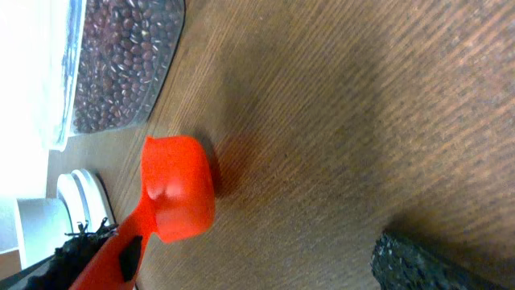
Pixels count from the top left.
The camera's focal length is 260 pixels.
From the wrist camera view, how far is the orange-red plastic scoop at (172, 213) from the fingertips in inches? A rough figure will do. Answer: about 2 in
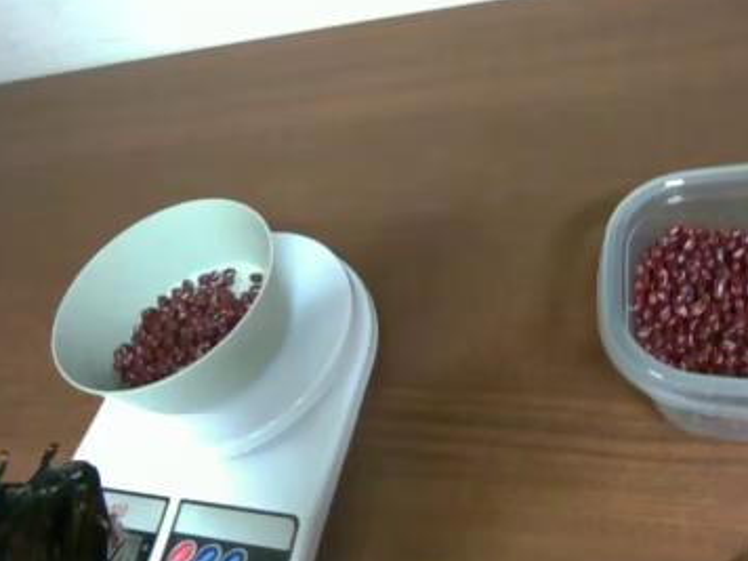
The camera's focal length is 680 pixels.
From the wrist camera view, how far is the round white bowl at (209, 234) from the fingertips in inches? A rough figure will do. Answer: about 13 in
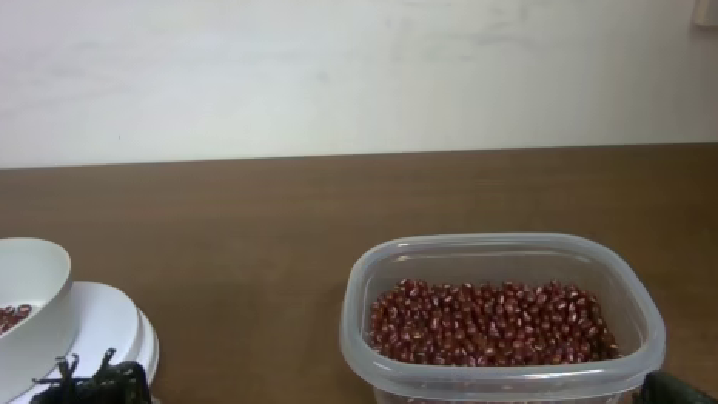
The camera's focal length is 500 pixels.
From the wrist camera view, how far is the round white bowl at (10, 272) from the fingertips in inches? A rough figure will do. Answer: about 13 in
